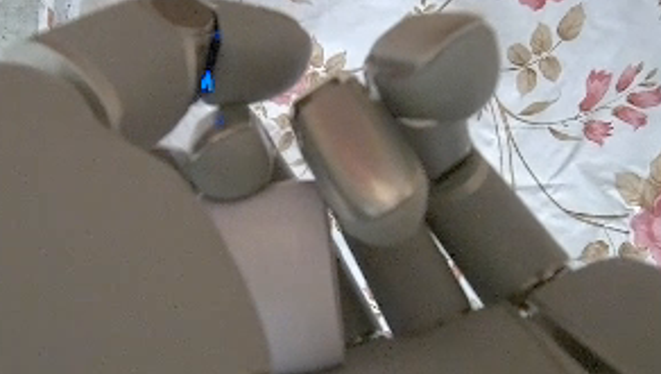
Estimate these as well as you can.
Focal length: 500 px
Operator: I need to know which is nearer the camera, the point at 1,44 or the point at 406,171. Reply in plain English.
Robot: The point at 406,171 is the nearer one.
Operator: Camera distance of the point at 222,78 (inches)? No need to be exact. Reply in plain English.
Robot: Close to 4 inches.
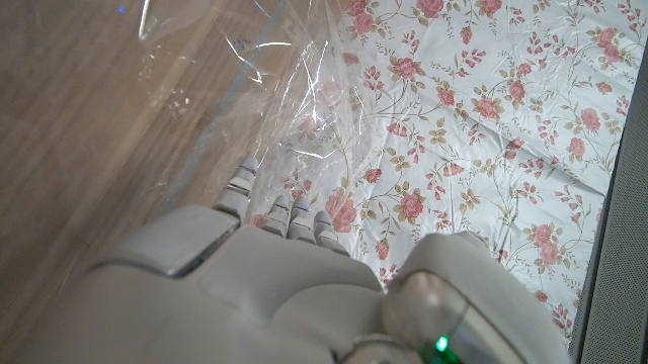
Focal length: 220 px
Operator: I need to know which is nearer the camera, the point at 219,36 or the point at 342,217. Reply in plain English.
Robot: The point at 219,36 is the nearer one.
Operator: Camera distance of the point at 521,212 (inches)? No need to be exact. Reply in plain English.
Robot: Close to 23 inches.
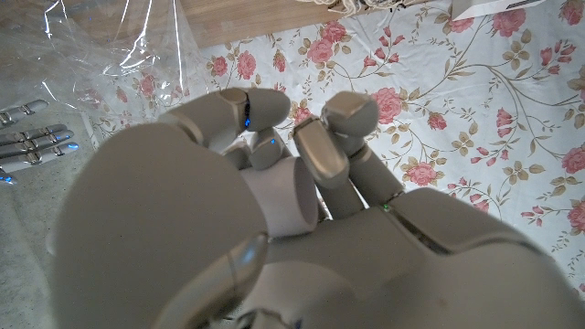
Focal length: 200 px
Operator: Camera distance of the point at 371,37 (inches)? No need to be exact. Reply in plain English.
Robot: Close to 18 inches.
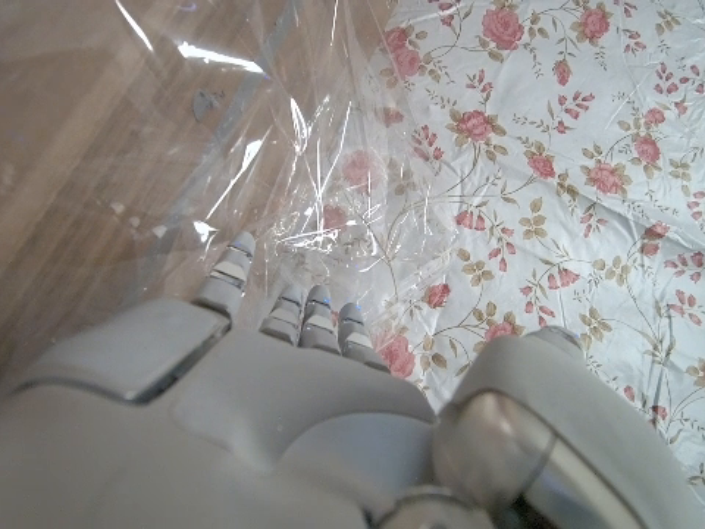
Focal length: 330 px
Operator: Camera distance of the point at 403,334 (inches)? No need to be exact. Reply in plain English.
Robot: Close to 19 inches.
